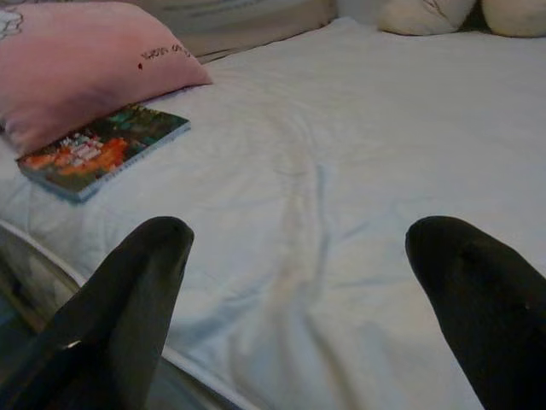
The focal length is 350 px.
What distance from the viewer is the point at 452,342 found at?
84 mm

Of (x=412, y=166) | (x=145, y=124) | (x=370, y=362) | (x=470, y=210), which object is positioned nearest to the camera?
(x=370, y=362)

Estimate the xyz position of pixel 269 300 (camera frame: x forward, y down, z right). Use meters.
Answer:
(0.282, 0.079, -0.004)

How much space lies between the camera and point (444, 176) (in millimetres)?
397

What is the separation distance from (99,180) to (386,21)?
38.84 inches

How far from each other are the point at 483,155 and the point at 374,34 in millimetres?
755

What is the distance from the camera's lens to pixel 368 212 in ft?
1.15

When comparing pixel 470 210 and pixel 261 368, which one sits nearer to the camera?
pixel 261 368

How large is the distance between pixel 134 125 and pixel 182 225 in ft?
1.57

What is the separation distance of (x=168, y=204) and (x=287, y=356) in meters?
0.21

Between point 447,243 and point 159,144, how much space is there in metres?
0.46

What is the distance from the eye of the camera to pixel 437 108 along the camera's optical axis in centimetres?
55.6

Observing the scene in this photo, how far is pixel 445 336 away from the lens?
0.09 m

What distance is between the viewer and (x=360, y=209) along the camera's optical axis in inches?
13.89

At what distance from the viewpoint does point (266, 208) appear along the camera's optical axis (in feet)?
1.19

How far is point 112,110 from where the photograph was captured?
0.56 m

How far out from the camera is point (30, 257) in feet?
1.47

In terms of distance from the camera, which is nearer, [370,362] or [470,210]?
[370,362]

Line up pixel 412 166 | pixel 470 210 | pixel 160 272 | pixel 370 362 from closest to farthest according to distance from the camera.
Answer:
pixel 160 272, pixel 370 362, pixel 470 210, pixel 412 166

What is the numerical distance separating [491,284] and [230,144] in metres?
0.44

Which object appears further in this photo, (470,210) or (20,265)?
(20,265)

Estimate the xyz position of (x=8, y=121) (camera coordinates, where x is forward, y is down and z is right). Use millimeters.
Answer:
(488, -117, -379)

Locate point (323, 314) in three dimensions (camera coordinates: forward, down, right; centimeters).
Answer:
(26.1, 8.4, 3.8)
